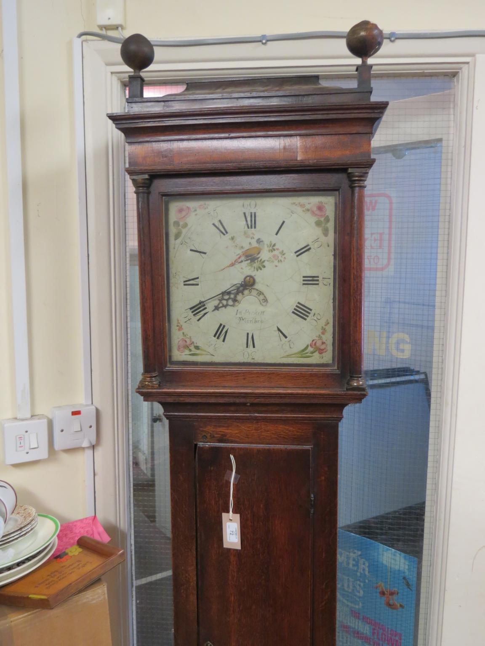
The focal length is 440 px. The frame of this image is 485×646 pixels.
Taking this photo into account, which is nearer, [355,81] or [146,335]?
[146,335]

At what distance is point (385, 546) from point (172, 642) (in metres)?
0.76

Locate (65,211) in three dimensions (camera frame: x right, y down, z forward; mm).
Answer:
(-481, -304, 1203)

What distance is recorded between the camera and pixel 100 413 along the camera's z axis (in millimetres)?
1265

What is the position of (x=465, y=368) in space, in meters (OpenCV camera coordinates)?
(0.62, 0.13, 1.22)

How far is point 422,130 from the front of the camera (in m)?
1.25

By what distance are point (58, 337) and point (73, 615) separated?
66cm

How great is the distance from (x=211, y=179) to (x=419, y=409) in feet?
2.99

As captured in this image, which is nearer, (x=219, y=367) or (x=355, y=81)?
(x=219, y=367)

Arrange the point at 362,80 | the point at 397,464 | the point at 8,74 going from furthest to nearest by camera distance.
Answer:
the point at 397,464
the point at 8,74
the point at 362,80

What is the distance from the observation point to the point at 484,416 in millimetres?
1229

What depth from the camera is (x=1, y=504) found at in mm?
977

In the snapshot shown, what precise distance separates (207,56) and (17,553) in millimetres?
1288

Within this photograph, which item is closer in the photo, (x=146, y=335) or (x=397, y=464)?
(x=146, y=335)

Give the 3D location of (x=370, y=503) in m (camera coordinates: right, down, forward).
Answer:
(0.39, 0.55, 1.35)

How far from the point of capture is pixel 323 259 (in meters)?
0.88

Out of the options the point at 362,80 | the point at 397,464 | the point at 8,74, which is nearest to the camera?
the point at 362,80

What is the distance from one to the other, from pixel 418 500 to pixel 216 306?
0.91 meters

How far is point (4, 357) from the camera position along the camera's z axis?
1.16 m

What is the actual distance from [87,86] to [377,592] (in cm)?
169

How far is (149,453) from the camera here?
1363 mm

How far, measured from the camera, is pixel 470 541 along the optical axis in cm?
125

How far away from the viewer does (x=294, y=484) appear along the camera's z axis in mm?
942
